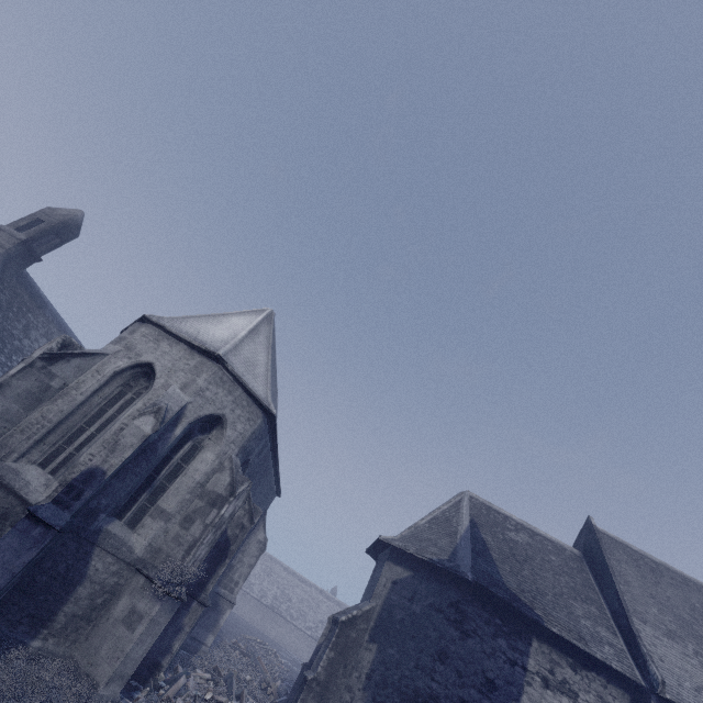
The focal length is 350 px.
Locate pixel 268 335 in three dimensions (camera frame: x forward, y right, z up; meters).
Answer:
(14.79, -3.49, 0.67)

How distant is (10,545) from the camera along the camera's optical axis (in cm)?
661

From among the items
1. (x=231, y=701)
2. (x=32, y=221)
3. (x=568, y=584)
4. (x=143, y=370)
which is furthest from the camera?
(x=32, y=221)

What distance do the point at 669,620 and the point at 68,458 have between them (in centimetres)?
2182

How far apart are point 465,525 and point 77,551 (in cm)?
1363

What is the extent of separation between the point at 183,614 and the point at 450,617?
8.67 meters

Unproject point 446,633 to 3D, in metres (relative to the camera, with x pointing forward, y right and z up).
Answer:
(11.76, 3.18, -9.42)

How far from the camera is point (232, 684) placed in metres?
13.1

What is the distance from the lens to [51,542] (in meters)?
6.98

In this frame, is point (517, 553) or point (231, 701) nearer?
point (231, 701)

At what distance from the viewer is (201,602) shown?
35.6 ft

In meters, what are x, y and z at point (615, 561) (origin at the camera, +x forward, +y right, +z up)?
(15.77, 11.85, -9.44)

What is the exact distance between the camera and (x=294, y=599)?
55812 millimetres

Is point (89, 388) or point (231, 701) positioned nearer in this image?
point (89, 388)

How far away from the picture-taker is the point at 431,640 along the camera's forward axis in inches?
465

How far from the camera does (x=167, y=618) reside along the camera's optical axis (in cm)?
846

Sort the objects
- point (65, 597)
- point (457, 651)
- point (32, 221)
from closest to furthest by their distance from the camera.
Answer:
point (65, 597) → point (457, 651) → point (32, 221)

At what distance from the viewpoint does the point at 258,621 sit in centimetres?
5138

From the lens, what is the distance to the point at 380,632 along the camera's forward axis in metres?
12.7

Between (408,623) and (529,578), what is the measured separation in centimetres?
516

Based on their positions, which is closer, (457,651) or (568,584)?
(457,651)

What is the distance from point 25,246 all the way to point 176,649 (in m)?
19.3

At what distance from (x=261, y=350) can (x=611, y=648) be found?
636 inches
